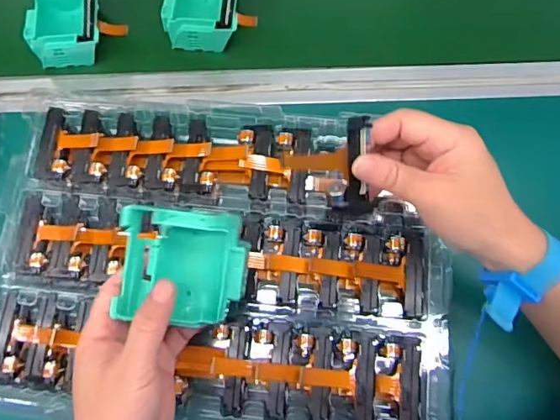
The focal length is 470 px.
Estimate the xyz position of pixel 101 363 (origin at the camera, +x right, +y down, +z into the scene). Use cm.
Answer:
(-10.8, 9.2, 28.5)

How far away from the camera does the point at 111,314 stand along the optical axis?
11.64 inches

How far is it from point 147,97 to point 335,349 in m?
0.29

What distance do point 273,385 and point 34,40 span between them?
1.302 feet

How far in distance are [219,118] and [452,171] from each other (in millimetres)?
215

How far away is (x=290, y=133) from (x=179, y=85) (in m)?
0.14

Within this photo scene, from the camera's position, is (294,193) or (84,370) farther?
(294,193)

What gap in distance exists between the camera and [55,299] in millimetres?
383

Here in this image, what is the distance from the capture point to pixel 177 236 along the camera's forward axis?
32.8 centimetres

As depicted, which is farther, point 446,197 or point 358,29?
point 358,29

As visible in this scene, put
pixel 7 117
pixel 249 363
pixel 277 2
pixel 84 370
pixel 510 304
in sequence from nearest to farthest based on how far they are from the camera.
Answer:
pixel 84 370
pixel 510 304
pixel 249 363
pixel 7 117
pixel 277 2

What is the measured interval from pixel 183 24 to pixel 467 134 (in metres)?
0.30

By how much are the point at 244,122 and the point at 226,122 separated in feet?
0.05

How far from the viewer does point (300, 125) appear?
40.9cm

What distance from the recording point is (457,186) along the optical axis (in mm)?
284

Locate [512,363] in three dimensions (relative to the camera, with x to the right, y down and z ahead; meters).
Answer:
(0.187, 0.123, 0.387)

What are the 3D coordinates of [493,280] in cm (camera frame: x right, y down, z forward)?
(14.4, 4.7, 32.2)

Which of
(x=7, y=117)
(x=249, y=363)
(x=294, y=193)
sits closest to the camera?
(x=249, y=363)

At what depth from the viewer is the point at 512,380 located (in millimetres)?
388

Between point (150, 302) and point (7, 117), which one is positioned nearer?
point (150, 302)

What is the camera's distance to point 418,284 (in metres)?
0.38

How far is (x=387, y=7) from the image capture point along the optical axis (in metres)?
0.54

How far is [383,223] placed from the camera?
0.39 metres
